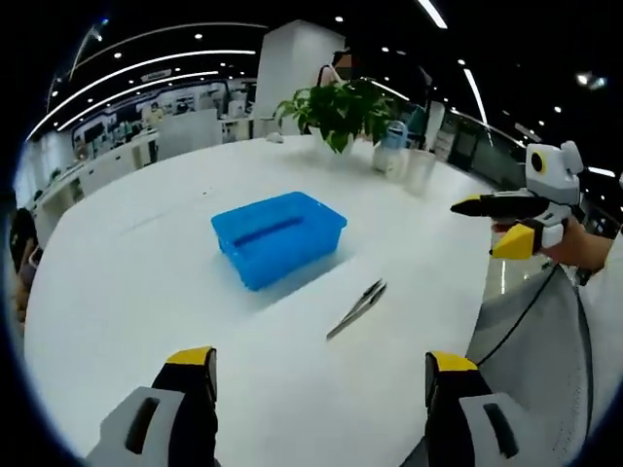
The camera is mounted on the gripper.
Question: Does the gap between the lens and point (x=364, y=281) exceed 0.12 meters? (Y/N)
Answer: Y.

